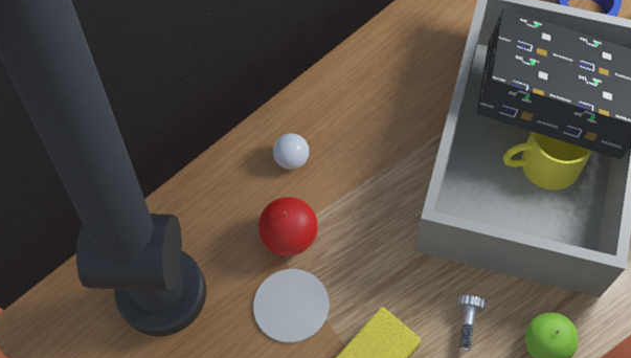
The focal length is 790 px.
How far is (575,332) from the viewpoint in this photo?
39.20 inches

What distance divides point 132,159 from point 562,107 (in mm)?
765

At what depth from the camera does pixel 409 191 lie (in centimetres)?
115.2

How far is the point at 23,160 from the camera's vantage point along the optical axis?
47.88 inches

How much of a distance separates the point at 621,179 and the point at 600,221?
0.086 m

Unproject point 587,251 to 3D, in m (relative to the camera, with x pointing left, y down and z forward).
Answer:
(-0.339, 0.091, 0.971)

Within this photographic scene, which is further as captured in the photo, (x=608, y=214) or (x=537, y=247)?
(x=608, y=214)

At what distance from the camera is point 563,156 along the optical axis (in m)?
1.155

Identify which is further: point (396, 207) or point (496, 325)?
point (396, 207)

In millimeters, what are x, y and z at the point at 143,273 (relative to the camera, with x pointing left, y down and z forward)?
(194, 107, 911)

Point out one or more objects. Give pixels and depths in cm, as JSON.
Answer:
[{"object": "ball", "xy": [291, 151], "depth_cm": 113.5}, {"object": "bolt", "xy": [469, 318], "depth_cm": 103.7}]

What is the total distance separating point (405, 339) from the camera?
40.26 inches

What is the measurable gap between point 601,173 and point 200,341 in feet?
2.035

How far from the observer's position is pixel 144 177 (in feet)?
4.893

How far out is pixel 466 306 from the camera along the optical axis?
104.8 cm

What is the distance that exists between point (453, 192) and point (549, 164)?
0.145m

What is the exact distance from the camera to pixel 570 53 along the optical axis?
107.3 centimetres
